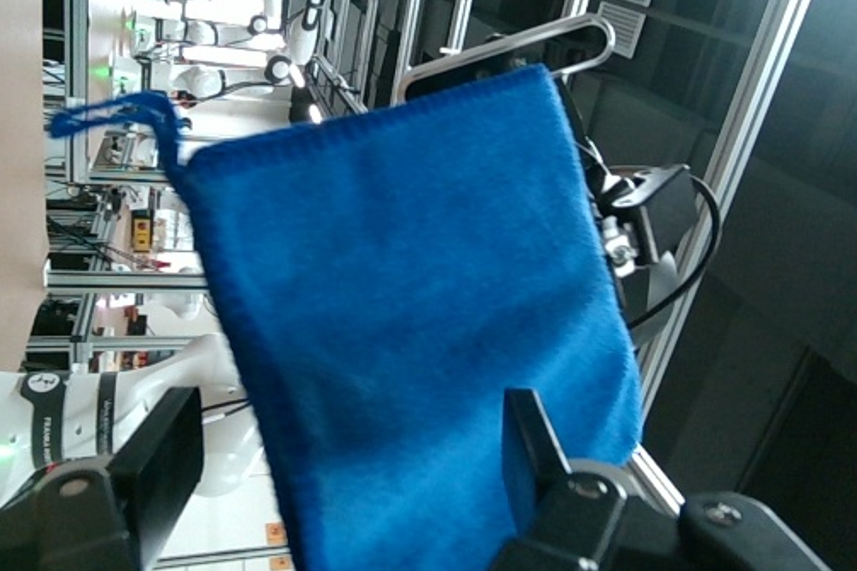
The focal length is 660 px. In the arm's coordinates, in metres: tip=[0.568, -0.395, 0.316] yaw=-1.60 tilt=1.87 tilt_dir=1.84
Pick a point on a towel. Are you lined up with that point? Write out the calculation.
Towel: pixel (406, 319)
Going straight down, the gripper lands at: (352, 439)
Offset right in the image: about 0.016 m
Offset up in the image: about -0.029 m (as if seen from straight overhead; perspective puts the point's pixel above the landing spot)
Image right, in the arm's axes = (cos(yaw), sin(yaw)) = (cos(-1.60), sin(-1.60)) = (-0.029, -1.000)
Image up, in the arm's axes = (-sin(yaw), cos(yaw)) = (1.000, -0.029)
Move = offset right * image right + offset up * image up = 0.016 * (-0.029, -1.000) + (-0.029) * (1.000, -0.029) = (-0.029, -0.015) m
Goal = tip + move = (0.568, -0.395) + (-0.029, -0.015) = (0.539, -0.410) m
Distance to move = sqrt((-0.029)^2 + (-0.015)^2) = 0.033 m
Lined up (within 0.02 m)? 0.033 >= 0.02, so no
